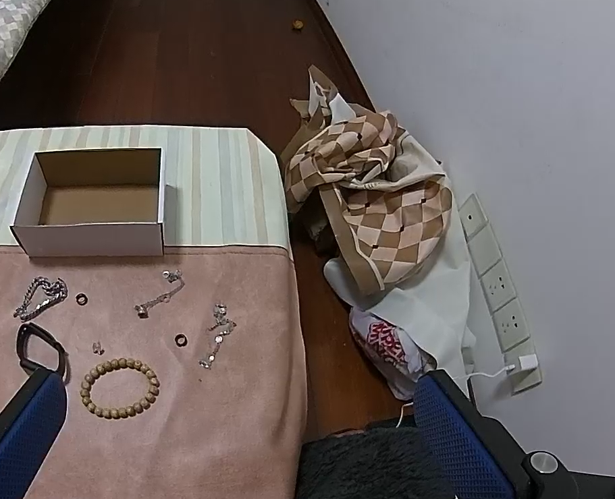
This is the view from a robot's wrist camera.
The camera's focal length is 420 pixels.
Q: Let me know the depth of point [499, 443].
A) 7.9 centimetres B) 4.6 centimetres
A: A
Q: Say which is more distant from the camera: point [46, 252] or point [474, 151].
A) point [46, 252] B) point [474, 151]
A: B
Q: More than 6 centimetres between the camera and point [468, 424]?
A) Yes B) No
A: A
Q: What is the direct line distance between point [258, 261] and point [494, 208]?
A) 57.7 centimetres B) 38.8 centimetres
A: A
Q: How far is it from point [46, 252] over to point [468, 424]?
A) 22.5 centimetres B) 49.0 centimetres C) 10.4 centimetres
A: B
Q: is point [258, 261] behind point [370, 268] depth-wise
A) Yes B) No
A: B
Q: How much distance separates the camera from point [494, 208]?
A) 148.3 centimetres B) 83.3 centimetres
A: B
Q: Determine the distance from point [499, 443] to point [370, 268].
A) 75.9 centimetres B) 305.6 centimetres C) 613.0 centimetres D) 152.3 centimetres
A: A
